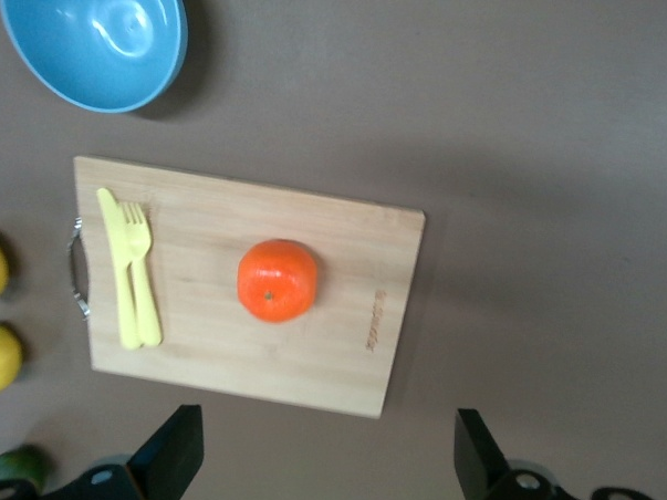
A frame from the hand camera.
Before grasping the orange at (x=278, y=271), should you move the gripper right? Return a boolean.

False

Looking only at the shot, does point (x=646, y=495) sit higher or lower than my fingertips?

Lower

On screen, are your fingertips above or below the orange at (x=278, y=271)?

Below

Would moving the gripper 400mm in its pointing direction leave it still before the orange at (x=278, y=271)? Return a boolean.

False

